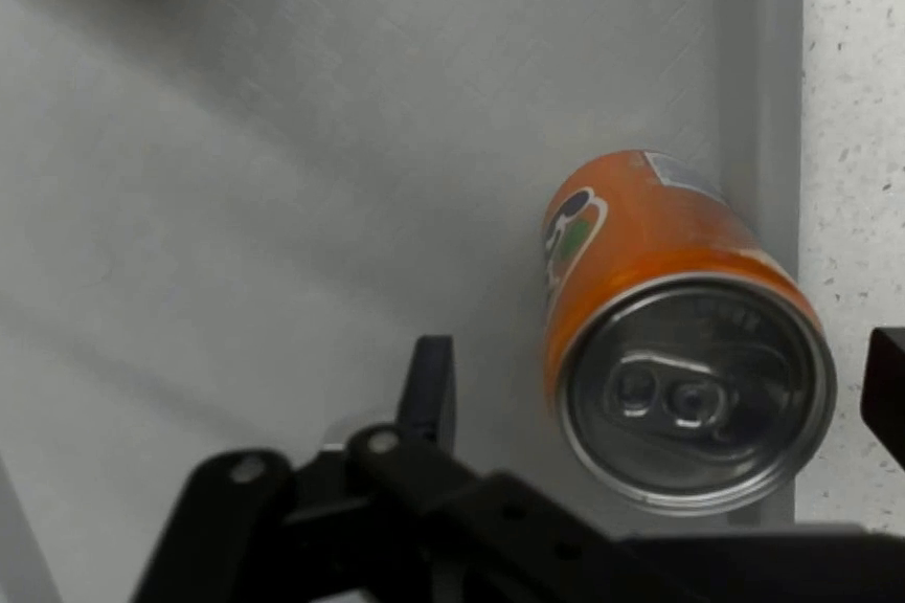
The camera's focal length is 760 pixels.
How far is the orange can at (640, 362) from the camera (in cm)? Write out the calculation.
Actual size ≈ 5.3 cm
Opposite edges: (564, 432), (764, 252)
Size in the image = √((764 - 564)² + (432 - 252)²) = 269 px
Distance = focal length × actual size / size in the image = 760 × 5.3 / 269 = 15.0 cm
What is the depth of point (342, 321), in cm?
25.9
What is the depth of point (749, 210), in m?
0.229
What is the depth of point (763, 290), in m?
0.140
